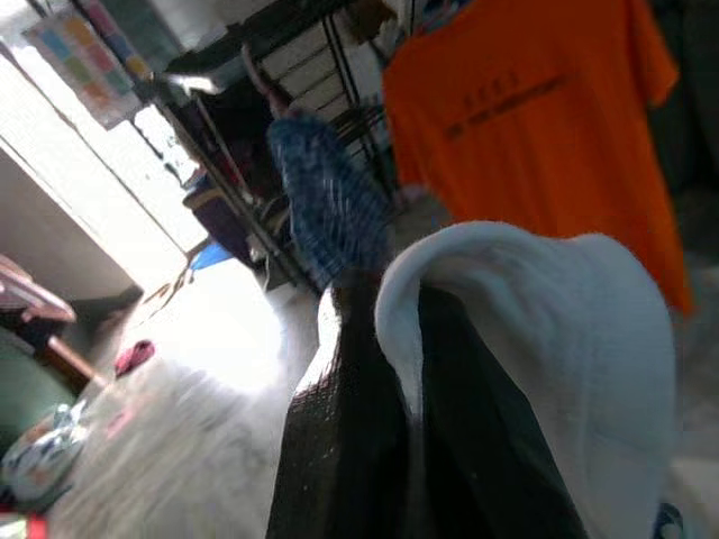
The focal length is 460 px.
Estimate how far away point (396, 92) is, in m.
0.78
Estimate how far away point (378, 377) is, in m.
0.06
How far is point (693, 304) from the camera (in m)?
0.93
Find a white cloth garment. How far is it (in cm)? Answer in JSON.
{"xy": [570, 314], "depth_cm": 8.7}
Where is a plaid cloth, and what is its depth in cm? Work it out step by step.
Location: (338, 208)
Opposite edges: (290, 206), (370, 181)
Apparent span = √((370 - 290)² + (206 - 181)²) = 84 px
Actual span ≈ 13.2 cm
Depth = focal length · actual span / apparent span = 460 · 13.2 / 84 = 72.3 cm
